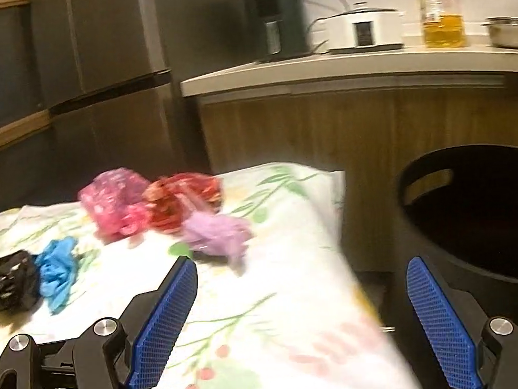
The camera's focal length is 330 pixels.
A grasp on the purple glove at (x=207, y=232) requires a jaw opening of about 4.5 centimetres.
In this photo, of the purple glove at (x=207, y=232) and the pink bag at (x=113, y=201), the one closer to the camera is the purple glove.
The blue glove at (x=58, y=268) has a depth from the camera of 28.9 centimetres.
